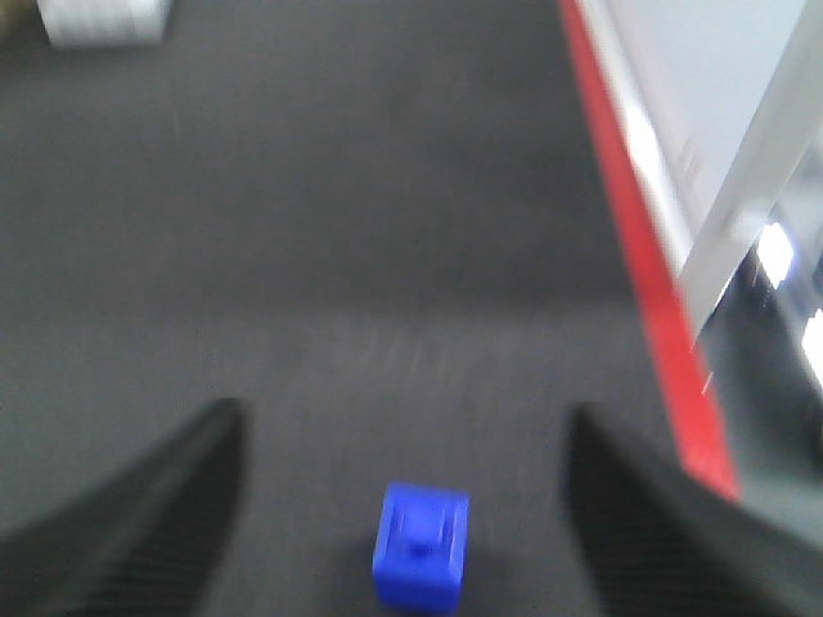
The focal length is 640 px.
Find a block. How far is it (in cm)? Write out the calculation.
Position in the image: (425, 521)
Edge pixels: (377, 542), (464, 554)
Size in the image = sqrt((464 - 377)**2 + (554 - 542)**2) = 88 px
Actual size ~ 4.5 cm
Depth = focal length * actual size / size in the image = 640 * 4.5 / 88 = 32.7 cm
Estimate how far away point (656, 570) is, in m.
0.09
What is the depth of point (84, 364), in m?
0.49
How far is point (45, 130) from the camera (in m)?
0.69
